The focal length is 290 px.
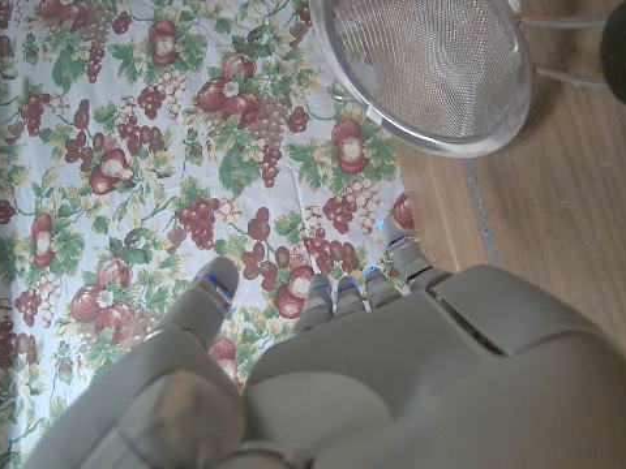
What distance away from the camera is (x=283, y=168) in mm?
538

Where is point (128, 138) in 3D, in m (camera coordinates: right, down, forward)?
(-0.350, -0.168, 0.592)

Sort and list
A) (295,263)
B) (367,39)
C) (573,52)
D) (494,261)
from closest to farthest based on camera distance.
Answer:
(573,52) → (367,39) → (494,261) → (295,263)

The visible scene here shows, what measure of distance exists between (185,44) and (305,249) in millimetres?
443

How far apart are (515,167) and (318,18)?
157 mm

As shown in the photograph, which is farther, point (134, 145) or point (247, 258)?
point (134, 145)

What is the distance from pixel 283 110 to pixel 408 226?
0.301m

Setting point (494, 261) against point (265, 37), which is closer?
point (494, 261)

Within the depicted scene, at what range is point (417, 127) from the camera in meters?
0.206

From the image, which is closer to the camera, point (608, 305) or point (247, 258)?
point (608, 305)

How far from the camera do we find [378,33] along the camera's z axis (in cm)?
19.5

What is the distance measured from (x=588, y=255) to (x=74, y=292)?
71.6 cm

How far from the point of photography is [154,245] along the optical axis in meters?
0.553

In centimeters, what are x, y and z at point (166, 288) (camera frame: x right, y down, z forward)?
(-25.7, 8.9, 53.8)

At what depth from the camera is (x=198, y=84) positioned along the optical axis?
0.585 metres

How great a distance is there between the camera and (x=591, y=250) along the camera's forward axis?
132 millimetres

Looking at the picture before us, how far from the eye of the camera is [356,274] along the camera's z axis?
1.632 ft

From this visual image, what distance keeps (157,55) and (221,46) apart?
0.427ft

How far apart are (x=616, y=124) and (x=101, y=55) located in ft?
2.644

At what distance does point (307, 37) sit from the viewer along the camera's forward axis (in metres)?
0.562

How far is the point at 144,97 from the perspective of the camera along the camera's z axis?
1.966ft

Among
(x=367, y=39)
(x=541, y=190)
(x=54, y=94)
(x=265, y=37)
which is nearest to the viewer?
(x=541, y=190)

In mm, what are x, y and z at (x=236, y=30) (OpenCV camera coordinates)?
(-145, -362, 587)
